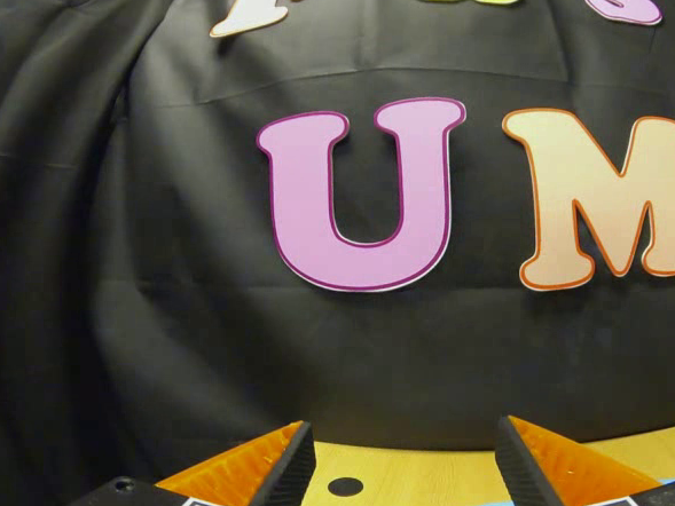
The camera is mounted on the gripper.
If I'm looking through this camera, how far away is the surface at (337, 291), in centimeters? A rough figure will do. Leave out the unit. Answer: 52
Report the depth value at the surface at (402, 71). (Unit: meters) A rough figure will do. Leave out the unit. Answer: 0.53
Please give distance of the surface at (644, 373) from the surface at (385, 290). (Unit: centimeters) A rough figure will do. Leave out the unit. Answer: 43
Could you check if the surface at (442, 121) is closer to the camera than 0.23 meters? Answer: No
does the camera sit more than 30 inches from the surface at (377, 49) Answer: No
